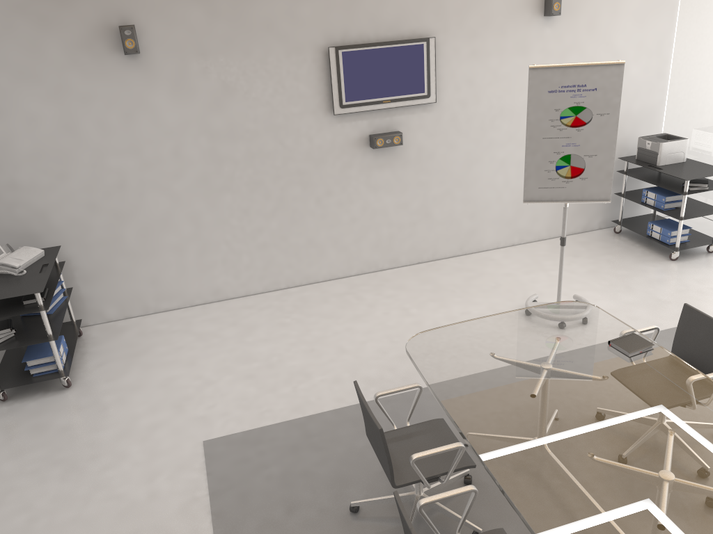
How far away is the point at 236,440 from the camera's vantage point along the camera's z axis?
161 inches

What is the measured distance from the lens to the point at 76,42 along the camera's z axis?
4.88 metres

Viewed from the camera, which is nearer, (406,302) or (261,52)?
(261,52)

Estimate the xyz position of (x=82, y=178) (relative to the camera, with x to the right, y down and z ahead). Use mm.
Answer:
(-2334, -756, 5261)

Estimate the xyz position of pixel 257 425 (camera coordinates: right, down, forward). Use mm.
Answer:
(-681, 1088, 4240)

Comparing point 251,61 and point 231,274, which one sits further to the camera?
point 231,274

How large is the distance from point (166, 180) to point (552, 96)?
10.8 ft

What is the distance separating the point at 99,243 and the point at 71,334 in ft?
2.72

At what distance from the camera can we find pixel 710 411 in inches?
116

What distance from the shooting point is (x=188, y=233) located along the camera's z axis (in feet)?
18.7

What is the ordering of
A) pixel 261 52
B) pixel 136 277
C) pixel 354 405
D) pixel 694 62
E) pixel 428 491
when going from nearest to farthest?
pixel 428 491, pixel 354 405, pixel 261 52, pixel 136 277, pixel 694 62

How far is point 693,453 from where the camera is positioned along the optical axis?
270cm

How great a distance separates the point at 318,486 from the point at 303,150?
3167mm

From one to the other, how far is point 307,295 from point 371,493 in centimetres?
271

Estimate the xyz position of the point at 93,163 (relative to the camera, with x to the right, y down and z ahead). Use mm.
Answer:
(-2232, -878, 5243)

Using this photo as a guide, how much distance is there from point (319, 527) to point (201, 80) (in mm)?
3718

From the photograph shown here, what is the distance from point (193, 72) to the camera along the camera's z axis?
17.1ft

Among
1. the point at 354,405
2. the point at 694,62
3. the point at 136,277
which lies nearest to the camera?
the point at 354,405

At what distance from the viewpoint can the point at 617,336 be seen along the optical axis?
3613 millimetres

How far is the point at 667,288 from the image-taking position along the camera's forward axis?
5.65 meters

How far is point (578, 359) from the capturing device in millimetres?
3425

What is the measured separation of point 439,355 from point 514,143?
351 centimetres

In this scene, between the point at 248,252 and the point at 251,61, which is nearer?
the point at 251,61
